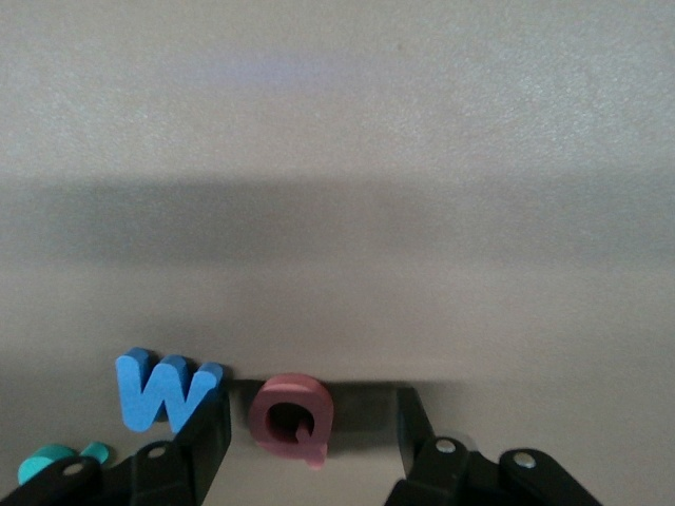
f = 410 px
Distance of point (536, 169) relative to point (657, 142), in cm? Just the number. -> 3.9
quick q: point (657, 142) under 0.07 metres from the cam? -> No
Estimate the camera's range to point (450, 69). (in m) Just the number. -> 0.129
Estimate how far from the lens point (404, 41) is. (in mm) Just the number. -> 128
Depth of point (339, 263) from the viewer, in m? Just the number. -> 0.145
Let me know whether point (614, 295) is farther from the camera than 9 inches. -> No
